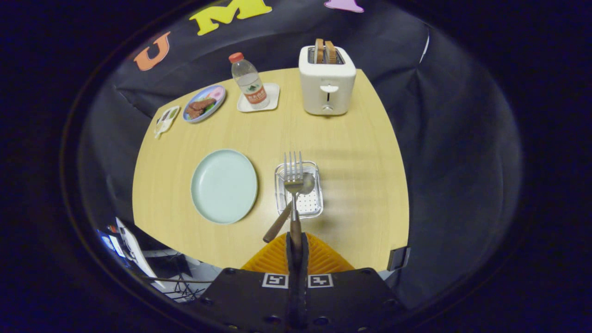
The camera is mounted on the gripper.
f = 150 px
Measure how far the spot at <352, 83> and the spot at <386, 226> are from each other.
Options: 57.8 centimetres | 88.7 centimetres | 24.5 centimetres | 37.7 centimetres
37.7 centimetres
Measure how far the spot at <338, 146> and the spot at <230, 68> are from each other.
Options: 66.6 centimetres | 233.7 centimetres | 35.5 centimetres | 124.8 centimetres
66.6 centimetres
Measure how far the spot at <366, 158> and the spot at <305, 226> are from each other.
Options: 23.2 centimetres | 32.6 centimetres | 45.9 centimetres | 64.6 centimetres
23.2 centimetres
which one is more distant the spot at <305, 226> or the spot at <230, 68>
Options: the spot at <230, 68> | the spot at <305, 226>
the spot at <230, 68>
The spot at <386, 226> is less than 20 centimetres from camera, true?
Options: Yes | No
No
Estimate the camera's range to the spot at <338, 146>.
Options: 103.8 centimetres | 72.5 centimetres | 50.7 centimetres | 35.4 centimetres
35.4 centimetres
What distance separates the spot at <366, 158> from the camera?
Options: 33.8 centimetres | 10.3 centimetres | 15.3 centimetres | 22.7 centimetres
33.8 centimetres
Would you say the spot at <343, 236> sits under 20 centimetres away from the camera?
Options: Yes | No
No
